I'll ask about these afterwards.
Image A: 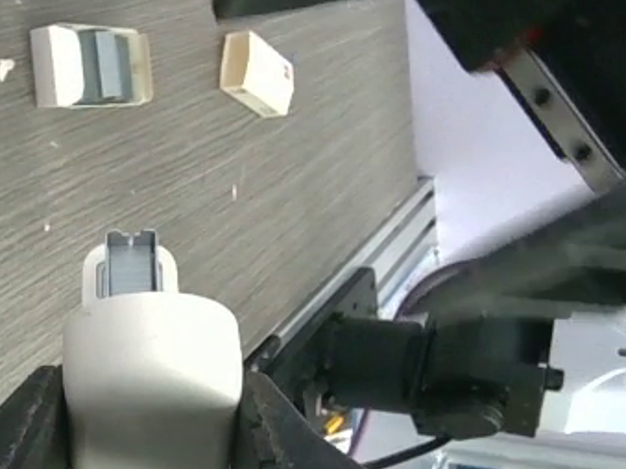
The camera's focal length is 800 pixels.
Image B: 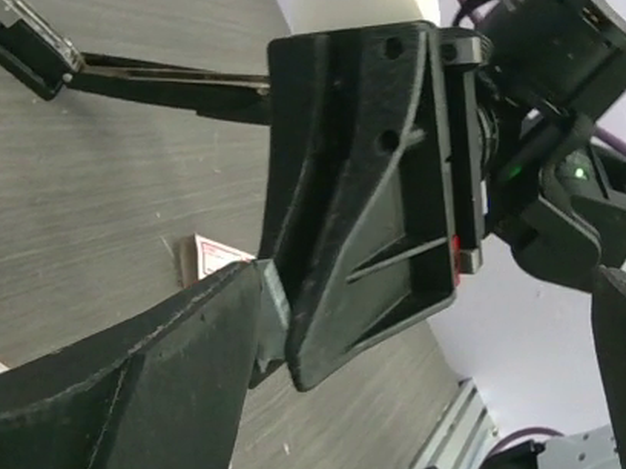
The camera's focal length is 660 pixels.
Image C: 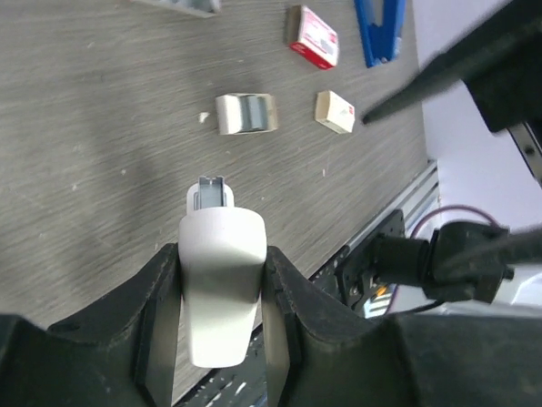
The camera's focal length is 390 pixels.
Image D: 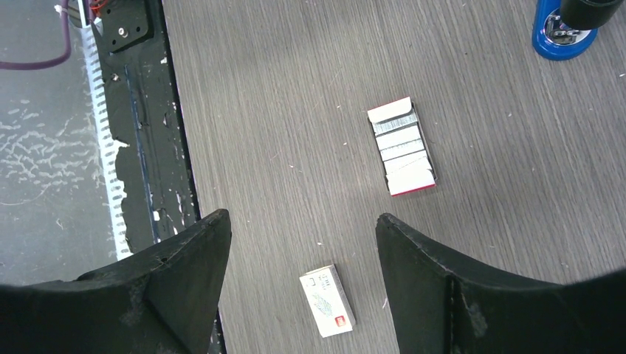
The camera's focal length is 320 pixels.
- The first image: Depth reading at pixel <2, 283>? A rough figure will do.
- 283 millimeters
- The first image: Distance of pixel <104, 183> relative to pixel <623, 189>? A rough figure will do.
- 222 millimeters
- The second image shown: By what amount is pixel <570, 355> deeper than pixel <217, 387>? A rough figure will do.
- 657 millimeters
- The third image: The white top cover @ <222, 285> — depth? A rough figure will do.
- 130 millimeters
